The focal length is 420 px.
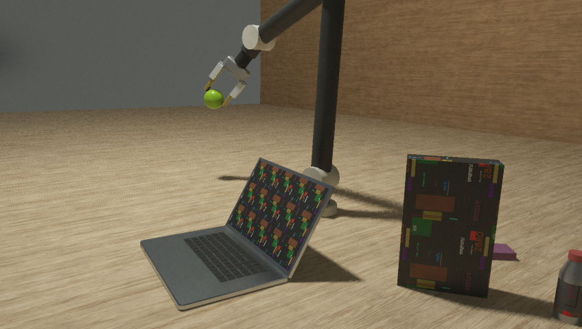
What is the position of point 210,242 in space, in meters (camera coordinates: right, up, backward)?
(-0.208, -0.201, -1.085)

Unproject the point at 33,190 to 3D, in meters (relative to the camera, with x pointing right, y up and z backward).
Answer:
(-0.948, -0.097, -1.550)

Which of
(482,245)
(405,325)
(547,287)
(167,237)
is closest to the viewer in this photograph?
(405,325)

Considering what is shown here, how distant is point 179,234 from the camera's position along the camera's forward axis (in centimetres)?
113.6

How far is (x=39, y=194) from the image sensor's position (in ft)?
4.951

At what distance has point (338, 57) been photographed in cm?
123.6

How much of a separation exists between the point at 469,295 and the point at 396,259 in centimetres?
20.2

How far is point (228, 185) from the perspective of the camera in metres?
1.674

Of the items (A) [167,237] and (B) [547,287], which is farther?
(A) [167,237]

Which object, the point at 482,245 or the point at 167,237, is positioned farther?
the point at 167,237

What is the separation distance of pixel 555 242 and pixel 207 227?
0.972m

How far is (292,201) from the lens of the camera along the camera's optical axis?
101.1 centimetres

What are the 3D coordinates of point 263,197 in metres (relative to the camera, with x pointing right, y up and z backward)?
(-0.074, -0.088, -1.117)

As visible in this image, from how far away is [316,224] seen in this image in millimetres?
920

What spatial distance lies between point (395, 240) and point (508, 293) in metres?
0.327

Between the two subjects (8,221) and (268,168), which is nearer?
(268,168)

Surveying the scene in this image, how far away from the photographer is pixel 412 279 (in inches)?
35.16

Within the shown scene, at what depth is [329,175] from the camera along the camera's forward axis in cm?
131.6

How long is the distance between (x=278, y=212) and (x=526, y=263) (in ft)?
2.023

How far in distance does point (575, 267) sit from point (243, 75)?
118.4 centimetres

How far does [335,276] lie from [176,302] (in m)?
0.348

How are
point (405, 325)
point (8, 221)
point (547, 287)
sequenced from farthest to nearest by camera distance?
point (8, 221) → point (547, 287) → point (405, 325)

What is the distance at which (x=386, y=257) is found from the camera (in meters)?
1.044
